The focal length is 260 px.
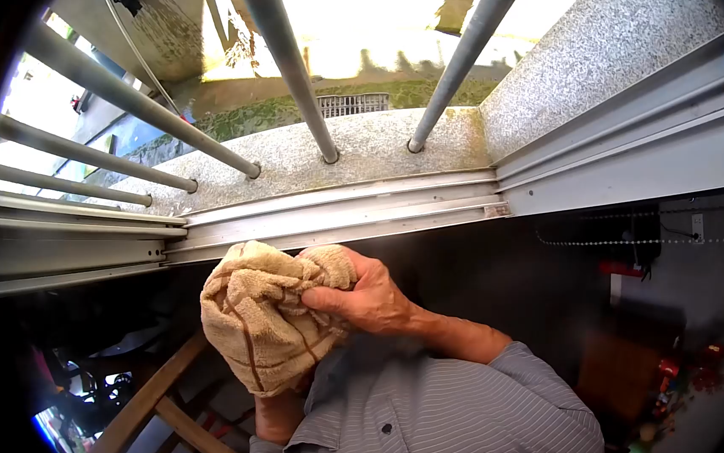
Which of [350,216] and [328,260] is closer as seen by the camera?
[328,260]

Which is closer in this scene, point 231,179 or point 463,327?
point 463,327

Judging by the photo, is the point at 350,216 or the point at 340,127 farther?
the point at 340,127

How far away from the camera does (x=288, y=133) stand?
42.1 cm

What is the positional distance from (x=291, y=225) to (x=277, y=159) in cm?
13.0

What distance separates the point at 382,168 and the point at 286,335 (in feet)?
0.968

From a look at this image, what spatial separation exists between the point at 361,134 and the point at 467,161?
0.615ft

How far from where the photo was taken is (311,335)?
26.5 cm

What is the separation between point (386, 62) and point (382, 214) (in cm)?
163.9

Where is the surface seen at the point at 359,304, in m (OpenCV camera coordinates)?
(-0.004, 0.078, 0.253)

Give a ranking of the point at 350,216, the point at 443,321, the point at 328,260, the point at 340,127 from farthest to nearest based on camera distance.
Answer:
the point at 340,127 → the point at 350,216 → the point at 443,321 → the point at 328,260

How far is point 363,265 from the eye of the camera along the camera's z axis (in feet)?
0.893

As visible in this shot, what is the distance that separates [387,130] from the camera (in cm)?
41.8

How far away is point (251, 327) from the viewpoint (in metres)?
0.192

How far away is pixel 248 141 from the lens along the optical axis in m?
0.420

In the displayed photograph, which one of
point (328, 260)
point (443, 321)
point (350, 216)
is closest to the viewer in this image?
point (328, 260)

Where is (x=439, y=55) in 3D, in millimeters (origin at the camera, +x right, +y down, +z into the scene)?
(529, -1228, 1525)

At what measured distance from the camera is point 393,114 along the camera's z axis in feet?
1.381

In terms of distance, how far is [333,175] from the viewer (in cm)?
41.8

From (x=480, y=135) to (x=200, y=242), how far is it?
512mm

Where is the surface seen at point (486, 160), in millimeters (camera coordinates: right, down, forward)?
(217, -117, 413)

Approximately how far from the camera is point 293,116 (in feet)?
4.847

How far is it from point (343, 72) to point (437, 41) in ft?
2.383
